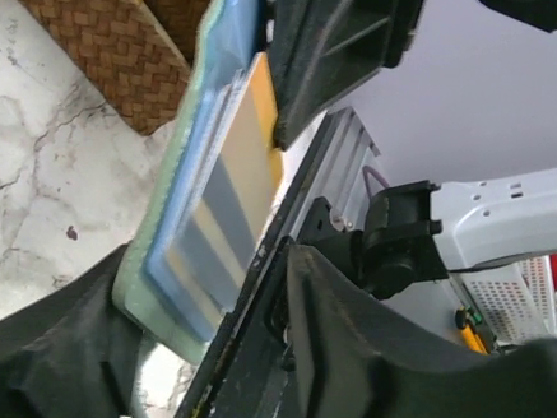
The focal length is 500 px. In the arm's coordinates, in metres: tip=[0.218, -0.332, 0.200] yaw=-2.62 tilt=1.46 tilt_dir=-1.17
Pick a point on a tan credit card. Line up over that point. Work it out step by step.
Tan credit card: at (261, 116)
Spot straight below the gripper: (215, 257)
Offset right in the image ≈ 0.002 m
Offset up in the image ≈ 0.045 m
Image right, in the arm's axes = (cos(yaw), sin(yaw)) = (cos(-2.62), sin(-2.62)) = (-0.867, -0.498)
Image up, in the arm's axes = (-sin(yaw), cos(yaw)) = (0.498, -0.867)
Move = offset right · image right + offset up · image up = 0.002 · (-0.867, -0.498) + 0.045 · (0.498, -0.867) = (0.021, -0.040) m
New position = tip + move = (0.218, -0.332) + (0.021, -0.040) = (0.239, -0.372) m
Distance to move = √(0.021² + (-0.040)²) = 0.045 m
Lined up before the move (within 0.02 m)? 0.045 ≥ 0.02, so no
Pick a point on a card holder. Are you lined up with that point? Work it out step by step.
Card holder: at (208, 189)
Spot straight below the gripper: (215, 257)
Offset right in the image ≈ -0.017 m
Offset up in the image ≈ 0.010 m
Image right, in the arm's axes = (cos(yaw), sin(yaw)) = (cos(-2.62), sin(-2.62)) = (-0.867, -0.498)
Image up, in the arm's axes = (-sin(yaw), cos(yaw)) = (0.498, -0.867)
Move = offset right · image right + offset up · image up = -0.017 · (-0.867, -0.498) + 0.010 · (0.498, -0.867) = (0.020, 0.000) m
New position = tip + move = (0.218, -0.332) + (0.020, 0.000) = (0.238, -0.332) m
Distance to move = √(0.020² + 0.000²) = 0.02000 m
Lined up (within 0.02 m)? 0.02000 ≥ 0.02, so no
